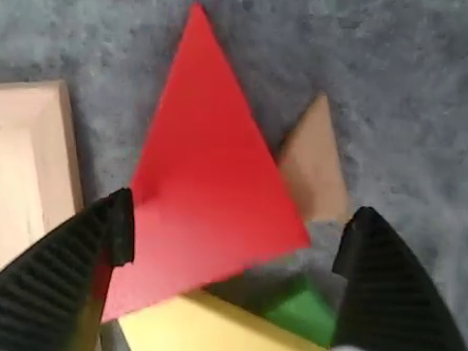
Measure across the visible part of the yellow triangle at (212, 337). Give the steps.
Real size ≈ 5.2 cm
Endpoints: (126, 337), (299, 337)
Size in the image = 299 - 126 = 173 px
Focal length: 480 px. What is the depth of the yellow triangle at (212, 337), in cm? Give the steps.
Distance from the camera = focal length · real size / size in the image = 480 · 5.2 / 173 = 14.4 cm
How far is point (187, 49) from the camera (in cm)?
12.7
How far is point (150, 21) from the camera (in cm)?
13.2
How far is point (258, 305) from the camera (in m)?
0.15
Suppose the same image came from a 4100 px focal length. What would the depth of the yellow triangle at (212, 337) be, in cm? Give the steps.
Distance from the camera = focal length · real size / size in the image = 4100 · 5.2 / 173 = 123.2 cm
